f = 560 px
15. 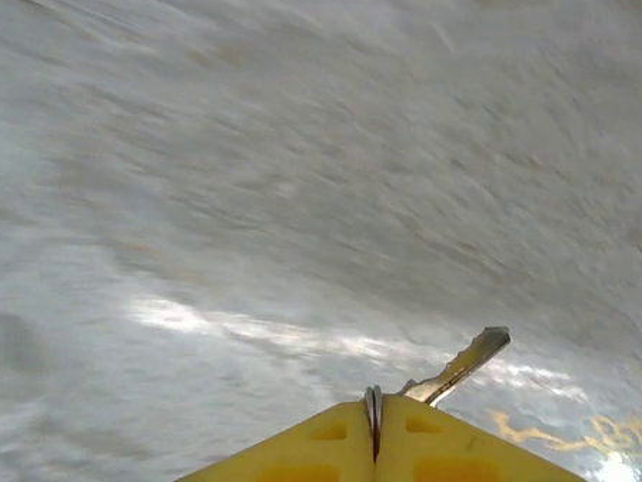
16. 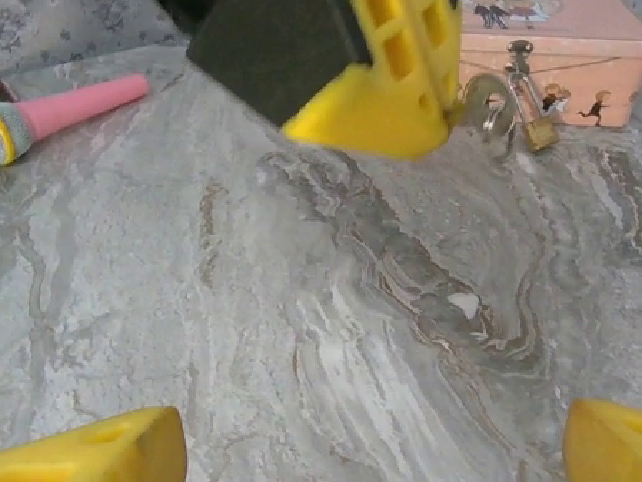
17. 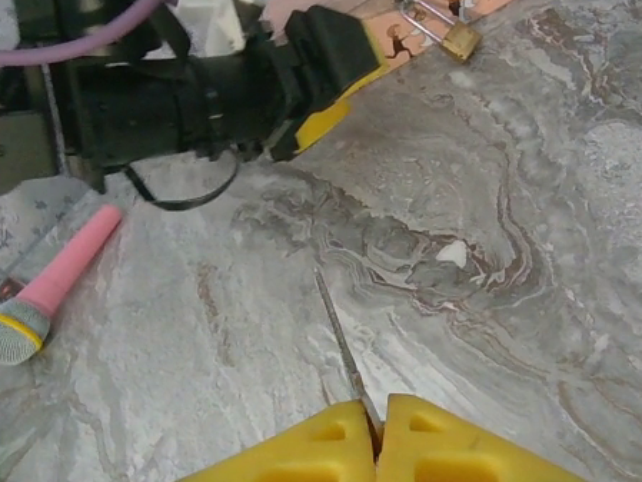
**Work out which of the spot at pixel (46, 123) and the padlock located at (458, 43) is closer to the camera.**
the spot at pixel (46, 123)

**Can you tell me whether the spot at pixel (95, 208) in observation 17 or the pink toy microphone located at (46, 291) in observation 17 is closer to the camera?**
the pink toy microphone located at (46, 291) in observation 17

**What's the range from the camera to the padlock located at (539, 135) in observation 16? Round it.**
47 cm

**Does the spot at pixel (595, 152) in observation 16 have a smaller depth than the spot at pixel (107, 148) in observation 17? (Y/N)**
N

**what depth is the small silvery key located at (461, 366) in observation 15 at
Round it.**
15 cm

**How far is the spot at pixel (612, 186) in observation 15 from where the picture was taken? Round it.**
14 cm

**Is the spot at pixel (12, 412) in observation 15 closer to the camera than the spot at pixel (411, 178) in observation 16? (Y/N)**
Y

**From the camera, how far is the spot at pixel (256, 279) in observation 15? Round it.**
16 cm

